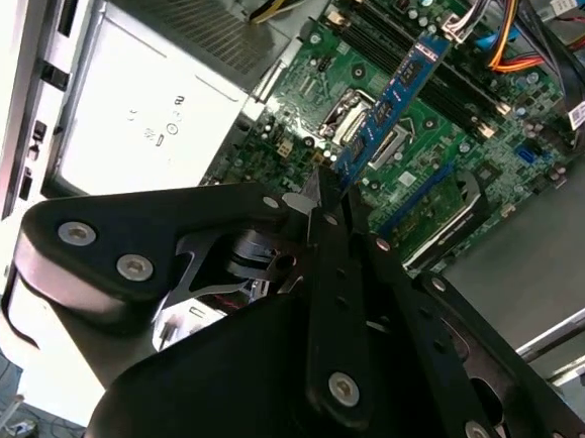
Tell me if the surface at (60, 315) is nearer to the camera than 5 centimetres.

no

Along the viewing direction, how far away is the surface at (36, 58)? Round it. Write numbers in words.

nineteen centimetres

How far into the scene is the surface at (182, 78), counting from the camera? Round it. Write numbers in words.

twenty centimetres

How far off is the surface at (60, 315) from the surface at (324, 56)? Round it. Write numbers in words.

thirty centimetres

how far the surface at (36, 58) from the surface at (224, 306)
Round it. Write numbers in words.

eighteen centimetres

